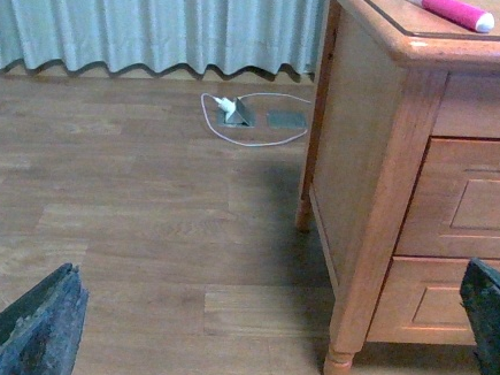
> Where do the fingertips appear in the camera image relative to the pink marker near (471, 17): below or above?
below
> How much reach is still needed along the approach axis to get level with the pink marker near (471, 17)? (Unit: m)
0.325
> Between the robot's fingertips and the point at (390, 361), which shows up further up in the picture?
the robot's fingertips
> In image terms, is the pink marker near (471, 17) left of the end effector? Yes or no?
no
